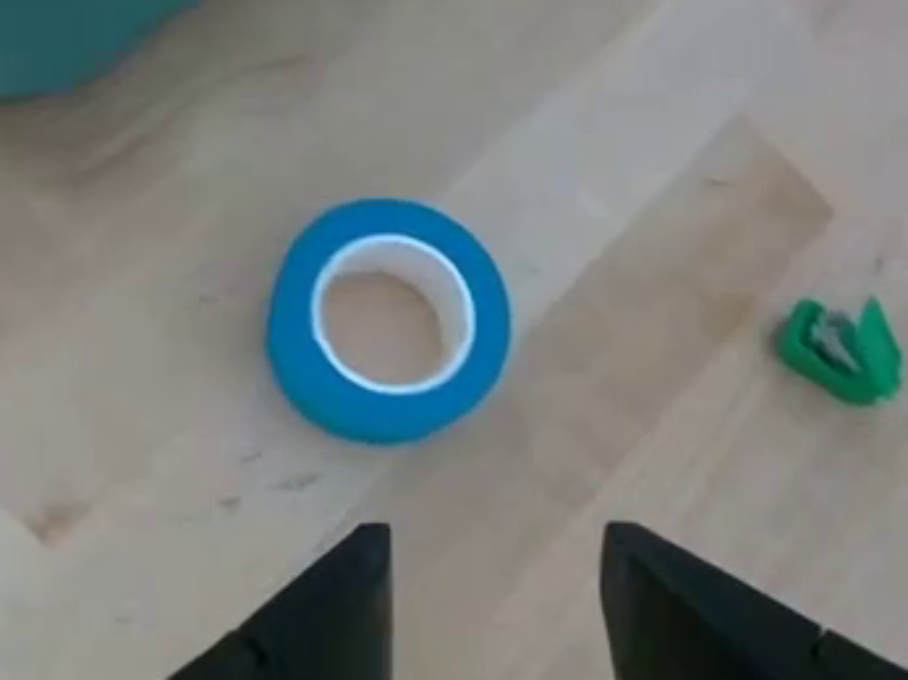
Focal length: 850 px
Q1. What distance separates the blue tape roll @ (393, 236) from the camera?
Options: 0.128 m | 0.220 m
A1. 0.220 m

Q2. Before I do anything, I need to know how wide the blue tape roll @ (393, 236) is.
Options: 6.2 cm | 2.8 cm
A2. 6.2 cm

